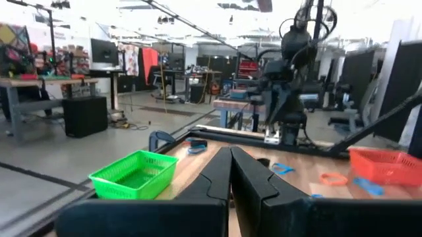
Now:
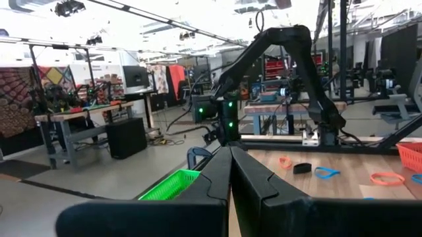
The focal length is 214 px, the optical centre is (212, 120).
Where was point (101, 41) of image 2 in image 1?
[68, 7]
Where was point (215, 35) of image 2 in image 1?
[195, 26]
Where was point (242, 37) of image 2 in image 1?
[221, 32]
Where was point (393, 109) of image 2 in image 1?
[344, 122]
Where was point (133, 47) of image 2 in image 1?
[105, 22]
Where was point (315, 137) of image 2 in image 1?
[277, 136]
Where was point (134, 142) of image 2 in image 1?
[93, 122]
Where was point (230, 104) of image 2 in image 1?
moved
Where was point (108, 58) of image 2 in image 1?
[75, 28]
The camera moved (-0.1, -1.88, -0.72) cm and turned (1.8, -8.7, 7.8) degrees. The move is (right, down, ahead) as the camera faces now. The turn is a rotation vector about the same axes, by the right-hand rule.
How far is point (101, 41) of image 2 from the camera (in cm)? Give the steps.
In image 1: (68, 7)
Lens distortion: small
Corrected for the turn = (68, 7) rotated by (-1.8, 8.7, -7.8) degrees = (101, 41)
Parallax in x = 101 - 101 = 0 px, too small to triangulate
Estimated depth ≈ 450.9 cm
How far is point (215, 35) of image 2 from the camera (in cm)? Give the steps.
In image 1: (195, 26)
Lens distortion: small
Corrected for the turn = (195, 26) rotated by (-1.8, 8.7, -7.8) degrees = (216, 35)
Parallax in x = 216 - 215 = 1 px, too small to triangulate
Estimated depth ≈ 477.3 cm
